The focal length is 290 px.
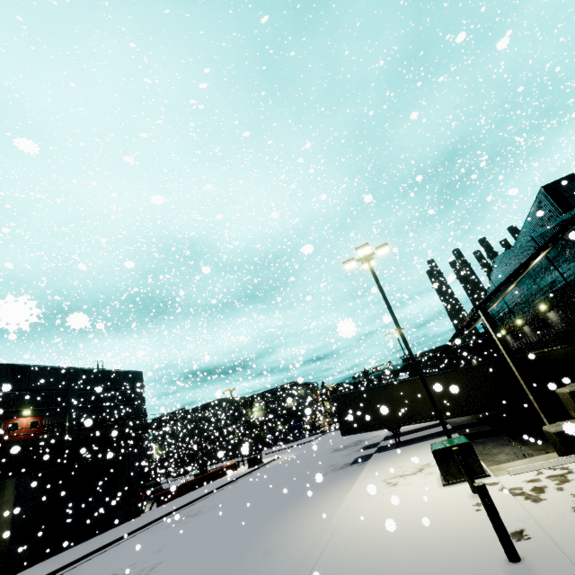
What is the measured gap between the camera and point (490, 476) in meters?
9.24

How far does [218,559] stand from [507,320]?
2808 cm

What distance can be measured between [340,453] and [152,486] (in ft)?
92.0

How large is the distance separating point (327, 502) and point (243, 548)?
4.11 metres

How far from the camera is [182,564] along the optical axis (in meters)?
10.6

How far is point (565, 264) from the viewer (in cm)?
1537

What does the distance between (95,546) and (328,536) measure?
56.3ft

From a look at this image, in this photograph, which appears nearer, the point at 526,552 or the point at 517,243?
the point at 526,552

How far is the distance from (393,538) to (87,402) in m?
35.0

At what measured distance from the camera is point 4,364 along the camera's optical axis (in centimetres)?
2609

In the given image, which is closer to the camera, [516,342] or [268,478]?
[268,478]

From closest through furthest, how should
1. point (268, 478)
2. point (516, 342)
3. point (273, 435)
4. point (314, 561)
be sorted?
1. point (314, 561)
2. point (268, 478)
3. point (516, 342)
4. point (273, 435)

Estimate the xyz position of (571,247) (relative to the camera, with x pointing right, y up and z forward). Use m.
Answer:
(14.23, 2.00, 14.38)

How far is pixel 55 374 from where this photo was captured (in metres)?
29.6

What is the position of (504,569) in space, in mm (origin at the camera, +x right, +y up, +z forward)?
(3744, -4860, 4961)

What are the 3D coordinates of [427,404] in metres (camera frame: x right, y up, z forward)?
(9.10, -7.63, 18.72)

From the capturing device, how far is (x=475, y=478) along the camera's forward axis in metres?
9.37

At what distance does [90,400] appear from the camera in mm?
31781

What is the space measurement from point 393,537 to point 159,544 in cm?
1332

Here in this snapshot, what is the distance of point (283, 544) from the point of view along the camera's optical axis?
9617 millimetres

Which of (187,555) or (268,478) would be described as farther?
(268,478)

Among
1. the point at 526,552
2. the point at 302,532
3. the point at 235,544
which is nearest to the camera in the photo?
the point at 526,552

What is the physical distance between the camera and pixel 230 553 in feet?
33.7
